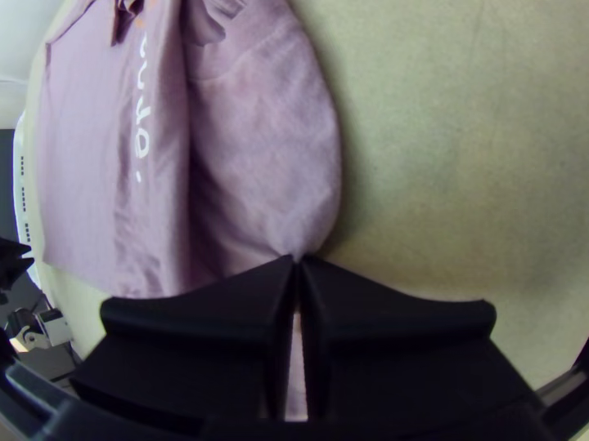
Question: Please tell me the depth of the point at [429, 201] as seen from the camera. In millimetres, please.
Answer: ~89 mm

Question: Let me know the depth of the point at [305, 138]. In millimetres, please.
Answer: ~99 mm

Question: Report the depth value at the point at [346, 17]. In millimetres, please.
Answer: ~87 mm

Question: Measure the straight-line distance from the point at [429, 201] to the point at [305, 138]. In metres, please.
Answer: ~0.050 m

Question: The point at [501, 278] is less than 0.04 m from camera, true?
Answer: no

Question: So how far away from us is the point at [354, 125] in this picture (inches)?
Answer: ~3.8 in

